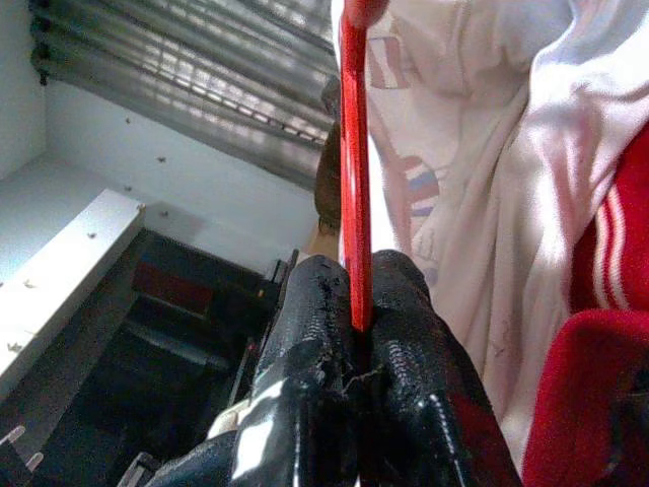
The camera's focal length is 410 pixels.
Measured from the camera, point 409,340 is 63 millimeters away.
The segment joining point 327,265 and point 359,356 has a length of 20 millimeters.
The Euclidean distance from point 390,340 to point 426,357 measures 6 millimeters.
